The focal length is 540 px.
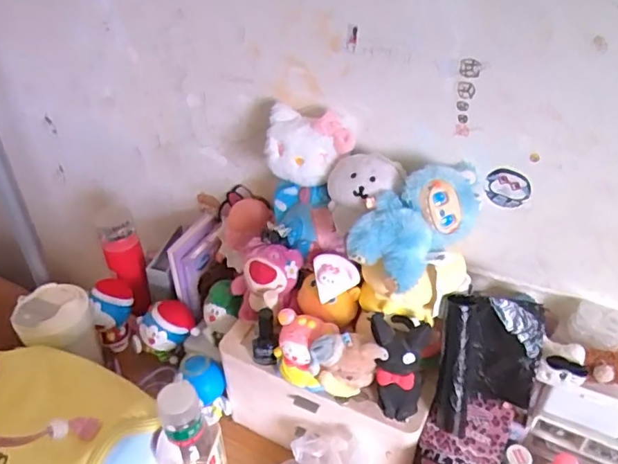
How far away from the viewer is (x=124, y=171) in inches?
36.09

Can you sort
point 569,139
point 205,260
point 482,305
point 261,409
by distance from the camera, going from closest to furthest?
point 569,139 → point 482,305 → point 261,409 → point 205,260

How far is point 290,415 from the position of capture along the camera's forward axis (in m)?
0.66

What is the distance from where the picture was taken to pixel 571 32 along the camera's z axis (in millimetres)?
452

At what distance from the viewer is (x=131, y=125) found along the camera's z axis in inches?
32.28

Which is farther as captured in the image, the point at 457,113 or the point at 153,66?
the point at 153,66

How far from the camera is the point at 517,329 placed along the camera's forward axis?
0.56 metres

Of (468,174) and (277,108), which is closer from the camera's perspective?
(468,174)

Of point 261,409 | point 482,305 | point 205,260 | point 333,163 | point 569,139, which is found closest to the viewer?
point 569,139

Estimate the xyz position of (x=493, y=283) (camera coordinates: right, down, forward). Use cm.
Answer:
(23.0, 6.4, 65.9)

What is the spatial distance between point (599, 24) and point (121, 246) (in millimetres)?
669

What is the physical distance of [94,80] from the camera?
2.628 ft

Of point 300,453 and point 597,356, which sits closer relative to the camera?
point 597,356

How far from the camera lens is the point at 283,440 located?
28.09 inches

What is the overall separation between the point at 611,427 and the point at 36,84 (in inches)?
37.38

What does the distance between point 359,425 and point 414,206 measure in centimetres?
24.9

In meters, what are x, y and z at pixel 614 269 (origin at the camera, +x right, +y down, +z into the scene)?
(0.331, 0.041, 0.565)

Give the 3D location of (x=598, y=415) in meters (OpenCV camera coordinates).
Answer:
(0.327, 0.208, 0.591)

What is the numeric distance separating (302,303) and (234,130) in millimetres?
249

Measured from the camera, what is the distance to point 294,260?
0.64 metres

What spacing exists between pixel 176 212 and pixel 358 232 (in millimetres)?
436

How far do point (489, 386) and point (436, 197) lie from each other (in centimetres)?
22.4

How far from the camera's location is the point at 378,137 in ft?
1.99
